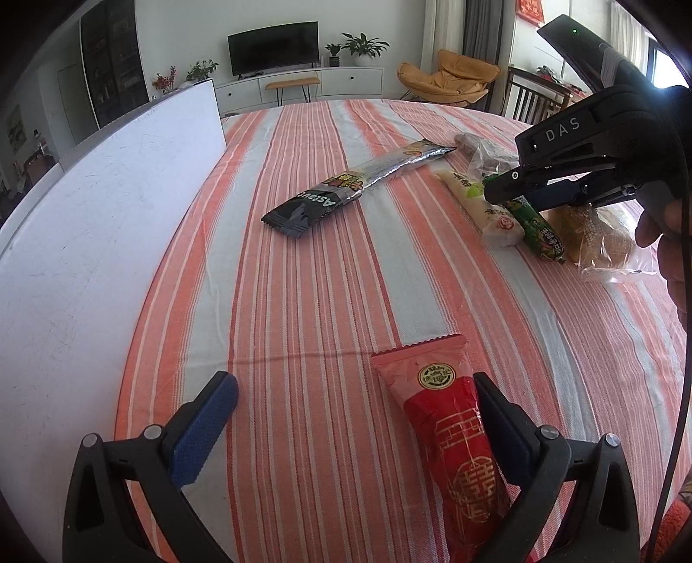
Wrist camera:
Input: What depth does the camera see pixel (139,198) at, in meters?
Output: 0.124
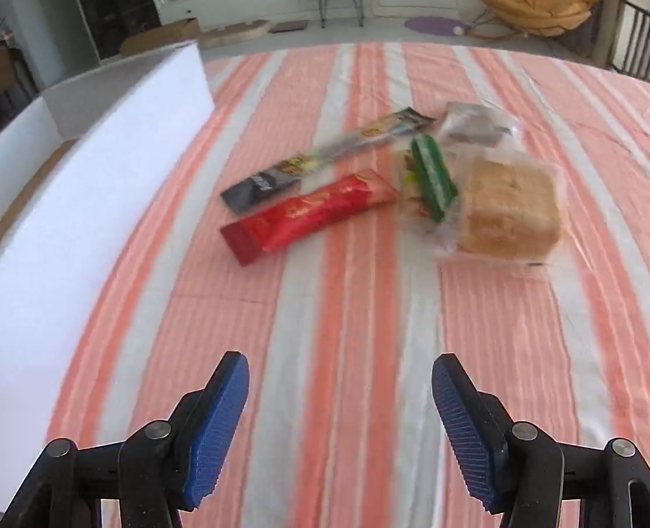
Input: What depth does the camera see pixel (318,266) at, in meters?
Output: 0.234
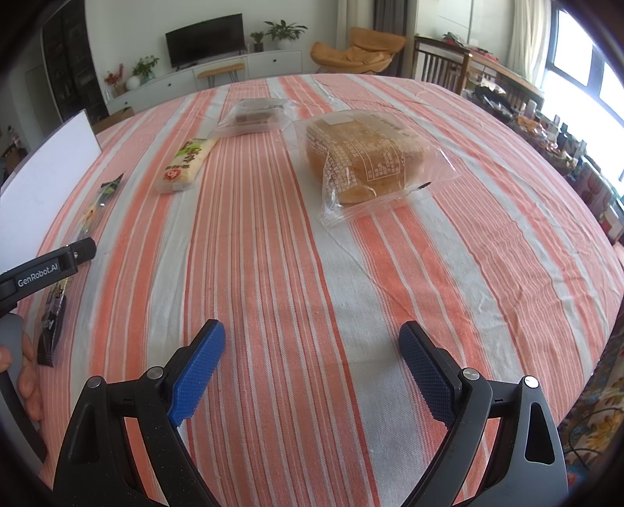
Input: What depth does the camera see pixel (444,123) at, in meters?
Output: 0.287
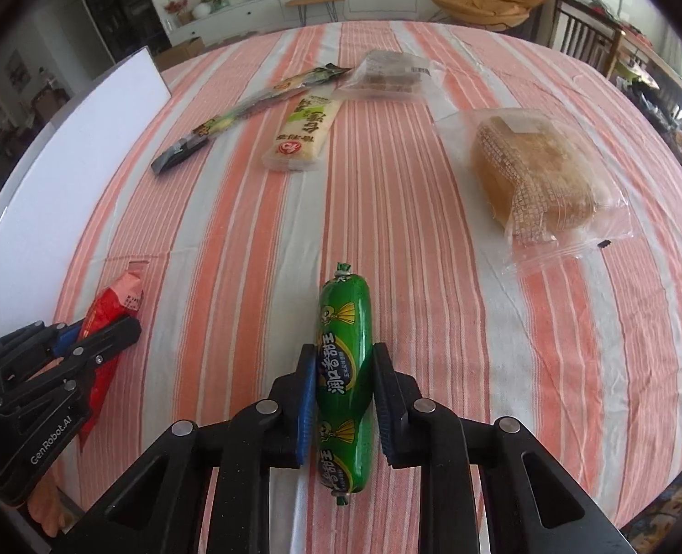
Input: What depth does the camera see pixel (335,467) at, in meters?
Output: 0.093
